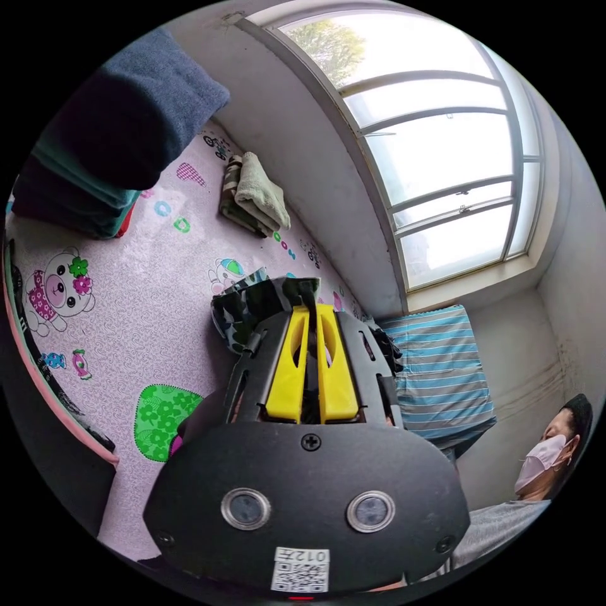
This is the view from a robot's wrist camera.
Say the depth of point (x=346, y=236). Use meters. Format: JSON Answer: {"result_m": 1.11}
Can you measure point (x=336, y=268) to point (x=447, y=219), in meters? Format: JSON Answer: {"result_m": 1.08}
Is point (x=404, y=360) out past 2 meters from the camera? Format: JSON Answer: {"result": false}
